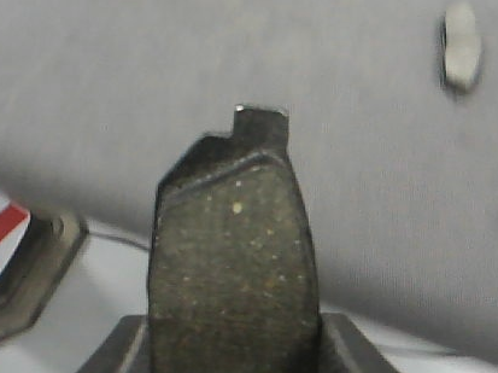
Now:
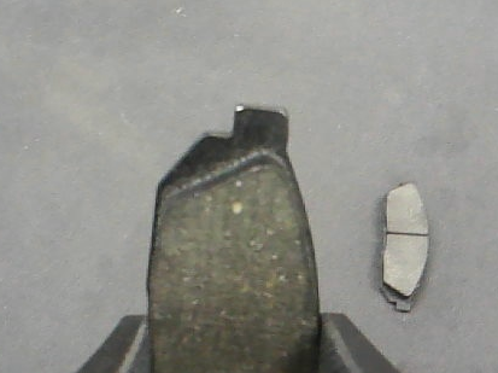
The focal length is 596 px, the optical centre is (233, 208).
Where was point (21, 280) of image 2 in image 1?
[131, 91]
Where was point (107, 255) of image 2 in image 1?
[204, 69]
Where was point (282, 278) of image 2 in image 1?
moved
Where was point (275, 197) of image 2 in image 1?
moved
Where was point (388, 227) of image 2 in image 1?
[447, 34]
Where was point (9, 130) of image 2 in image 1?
out of view
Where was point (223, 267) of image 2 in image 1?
moved
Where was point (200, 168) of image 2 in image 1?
moved
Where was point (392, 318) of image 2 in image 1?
[452, 102]
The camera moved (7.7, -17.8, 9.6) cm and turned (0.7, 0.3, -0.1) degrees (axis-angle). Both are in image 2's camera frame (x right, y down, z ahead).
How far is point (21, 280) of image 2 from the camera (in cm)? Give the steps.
Same point in image 1: (131, 91)
Lens distortion: small
With the camera's turn undone = (131, 91) rotated by (-0.7, -0.3, 0.1) degrees = (128, 98)
Disparity in y = 98 − 280 = -182 px
Pixels from centre = 98 − 208 = -110 px
Depth = (focal length × move down − pixels from centre × move ahead) / disparity = (596 × (-17.8) − (-110) × 9.6) / (-182) = (-10608.8 − (-1056)) / (-182) = -9552.8 / (-182) = 52.5 cm
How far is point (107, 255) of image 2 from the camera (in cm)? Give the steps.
Same point in image 1: (204, 69)
Lens distortion: small
With the camera's turn undone = (204, 69) rotated by (-0.7, -0.3, 0.1) degrees = (201, 77)
Disparity in y = 77 − 255 = -178 px
Pixels from centre = 77 − 208 = -131 px
Depth = (focal length × move down − pixels from centre × move ahead) / disparity = (596 × (-17.8) − (-131) × 9.6) / (-178) = (-10608.8 − (-1257.6)) / (-178) = -9351.2 / (-178) = 52.5 cm
